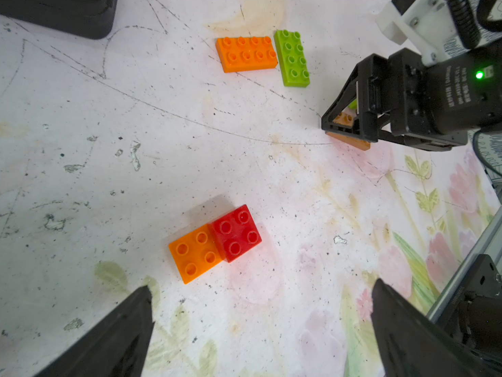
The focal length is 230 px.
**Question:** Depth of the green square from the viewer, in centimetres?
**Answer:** 27.3

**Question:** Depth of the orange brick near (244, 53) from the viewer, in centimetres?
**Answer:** 23.7

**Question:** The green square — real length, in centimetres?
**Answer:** 6.7

